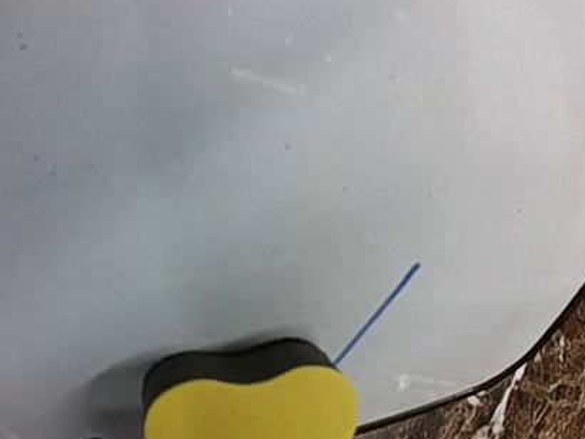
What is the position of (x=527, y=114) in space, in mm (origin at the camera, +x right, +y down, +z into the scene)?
(39, -17, 74)

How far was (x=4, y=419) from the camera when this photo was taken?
8.7 centimetres

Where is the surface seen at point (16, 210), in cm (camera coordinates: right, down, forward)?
(-3.6, -0.2, 5.8)

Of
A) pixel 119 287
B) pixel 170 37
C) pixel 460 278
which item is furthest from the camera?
pixel 460 278

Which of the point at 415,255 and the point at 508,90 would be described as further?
the point at 415,255

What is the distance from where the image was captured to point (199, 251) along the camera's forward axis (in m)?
0.07

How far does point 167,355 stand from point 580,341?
0.22 meters

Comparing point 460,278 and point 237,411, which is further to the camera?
point 460,278

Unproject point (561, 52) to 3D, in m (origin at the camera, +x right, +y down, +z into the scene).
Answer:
(0.042, -0.026, 0.066)

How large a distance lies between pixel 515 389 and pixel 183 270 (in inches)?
7.51

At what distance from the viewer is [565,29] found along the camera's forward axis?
0.206 feet

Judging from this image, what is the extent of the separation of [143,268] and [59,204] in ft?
0.06

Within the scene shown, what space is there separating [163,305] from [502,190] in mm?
64

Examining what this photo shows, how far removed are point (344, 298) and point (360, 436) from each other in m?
0.11

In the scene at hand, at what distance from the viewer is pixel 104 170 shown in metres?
0.06

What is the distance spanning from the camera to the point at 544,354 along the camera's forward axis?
0.21 meters

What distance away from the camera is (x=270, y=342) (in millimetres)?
93

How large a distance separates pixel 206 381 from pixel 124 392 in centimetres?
2.8

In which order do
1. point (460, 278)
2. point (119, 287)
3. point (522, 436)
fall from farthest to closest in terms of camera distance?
point (522, 436) → point (460, 278) → point (119, 287)

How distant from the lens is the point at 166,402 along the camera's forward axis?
7.4cm

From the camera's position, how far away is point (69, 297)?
0.232 feet

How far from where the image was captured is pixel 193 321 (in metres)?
0.08
